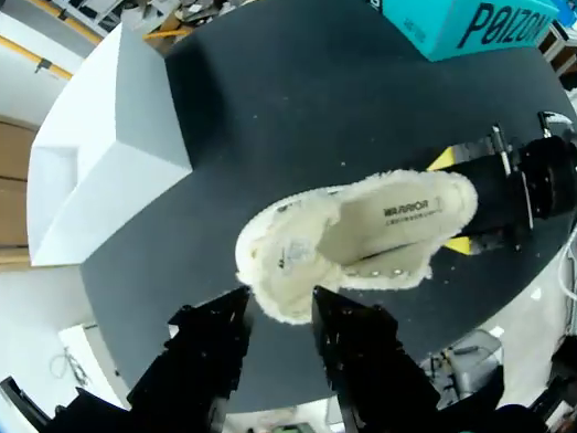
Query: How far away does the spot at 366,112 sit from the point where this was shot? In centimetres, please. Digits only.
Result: 26.2
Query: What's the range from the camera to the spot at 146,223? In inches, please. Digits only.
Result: 12.6
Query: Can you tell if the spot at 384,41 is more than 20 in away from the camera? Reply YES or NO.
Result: NO
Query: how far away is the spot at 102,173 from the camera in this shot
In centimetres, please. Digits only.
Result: 19.2
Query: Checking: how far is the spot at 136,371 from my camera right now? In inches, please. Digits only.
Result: 12.6
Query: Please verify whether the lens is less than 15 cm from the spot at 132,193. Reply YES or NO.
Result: NO
